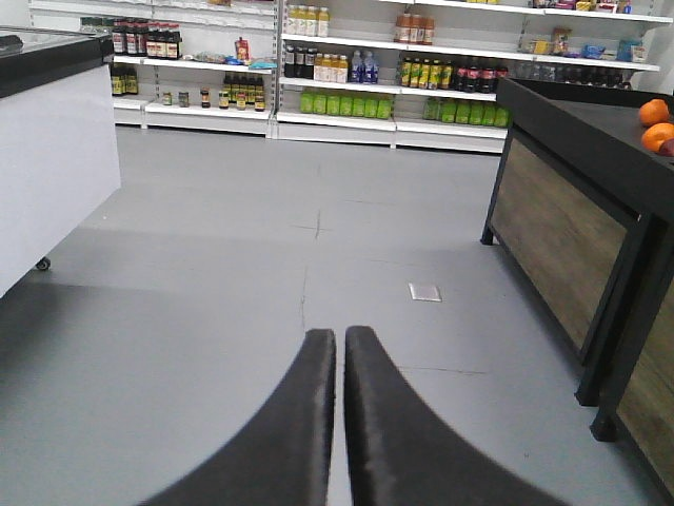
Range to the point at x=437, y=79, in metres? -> In this image, the depth of the point at x=437, y=79 is roughly 3.876 metres.
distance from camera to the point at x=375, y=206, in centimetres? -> The estimated depth of the point at x=375, y=206 from the camera is 284.5 centimetres.
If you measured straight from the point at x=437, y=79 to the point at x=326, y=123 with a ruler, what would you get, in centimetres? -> As the crow flies, the point at x=437, y=79 to the point at x=326, y=123 is 88.1 centimetres.
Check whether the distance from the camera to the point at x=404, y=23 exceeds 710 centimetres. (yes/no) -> No
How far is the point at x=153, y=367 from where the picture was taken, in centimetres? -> The point at x=153, y=367 sits 153.1 centimetres from the camera.
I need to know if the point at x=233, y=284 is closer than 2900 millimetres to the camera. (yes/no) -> Yes
